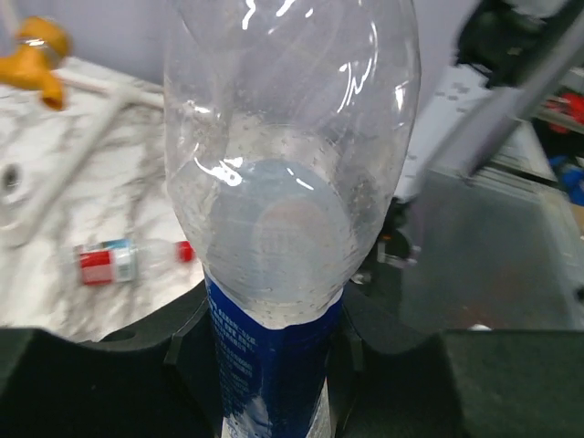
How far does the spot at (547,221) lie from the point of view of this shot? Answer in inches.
33.2 in

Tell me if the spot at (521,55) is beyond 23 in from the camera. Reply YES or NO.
NO

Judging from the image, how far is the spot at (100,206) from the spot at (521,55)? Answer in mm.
608 mm

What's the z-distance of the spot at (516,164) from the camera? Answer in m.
0.961 m

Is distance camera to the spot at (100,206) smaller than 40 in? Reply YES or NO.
YES

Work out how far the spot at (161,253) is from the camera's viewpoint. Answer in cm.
54.9 cm

